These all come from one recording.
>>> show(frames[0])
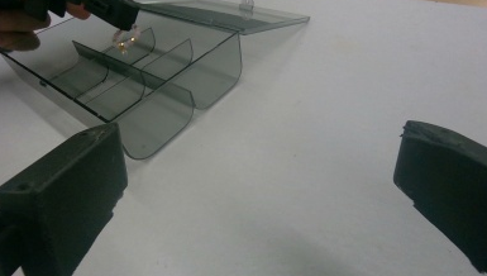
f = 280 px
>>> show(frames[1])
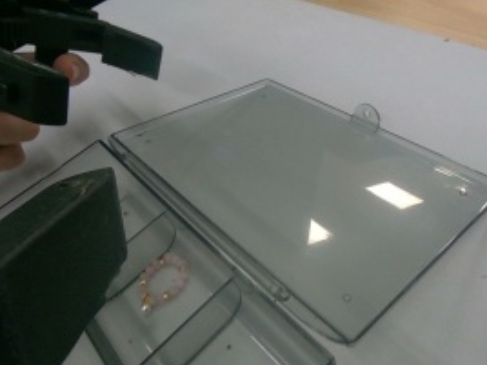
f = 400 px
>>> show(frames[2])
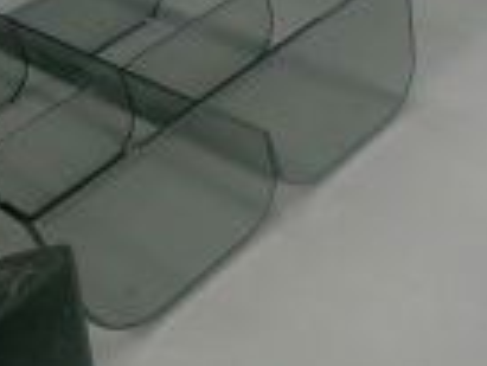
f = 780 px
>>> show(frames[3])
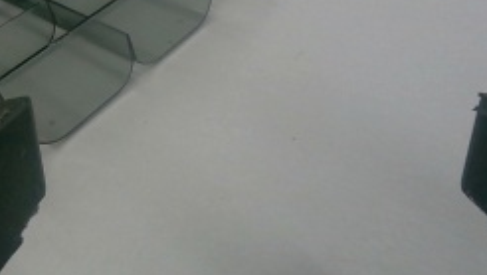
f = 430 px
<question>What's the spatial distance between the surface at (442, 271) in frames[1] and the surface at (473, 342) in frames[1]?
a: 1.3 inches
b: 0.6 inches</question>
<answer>a</answer>
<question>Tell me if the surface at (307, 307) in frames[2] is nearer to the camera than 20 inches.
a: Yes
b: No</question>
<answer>a</answer>
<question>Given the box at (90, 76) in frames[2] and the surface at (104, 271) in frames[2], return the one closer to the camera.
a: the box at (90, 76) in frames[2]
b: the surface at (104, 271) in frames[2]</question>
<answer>b</answer>
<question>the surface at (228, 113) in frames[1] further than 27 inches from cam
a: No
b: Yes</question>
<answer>a</answer>
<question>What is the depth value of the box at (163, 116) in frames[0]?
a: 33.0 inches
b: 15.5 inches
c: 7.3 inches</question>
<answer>c</answer>
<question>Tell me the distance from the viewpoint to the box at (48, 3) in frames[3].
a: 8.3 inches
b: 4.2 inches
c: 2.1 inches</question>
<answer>a</answer>
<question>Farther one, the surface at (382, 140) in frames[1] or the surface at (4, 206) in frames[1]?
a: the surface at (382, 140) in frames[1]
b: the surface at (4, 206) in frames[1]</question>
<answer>b</answer>
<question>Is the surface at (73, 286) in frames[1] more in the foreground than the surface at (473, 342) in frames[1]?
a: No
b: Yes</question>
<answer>b</answer>
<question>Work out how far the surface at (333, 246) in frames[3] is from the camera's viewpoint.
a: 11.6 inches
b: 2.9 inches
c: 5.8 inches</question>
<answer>c</answer>
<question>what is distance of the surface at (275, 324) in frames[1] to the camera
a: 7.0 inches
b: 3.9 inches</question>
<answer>a</answer>
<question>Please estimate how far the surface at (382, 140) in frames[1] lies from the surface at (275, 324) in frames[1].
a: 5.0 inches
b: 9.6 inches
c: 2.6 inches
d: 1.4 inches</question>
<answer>a</answer>
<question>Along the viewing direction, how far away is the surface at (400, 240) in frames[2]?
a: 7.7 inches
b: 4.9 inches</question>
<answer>a</answer>
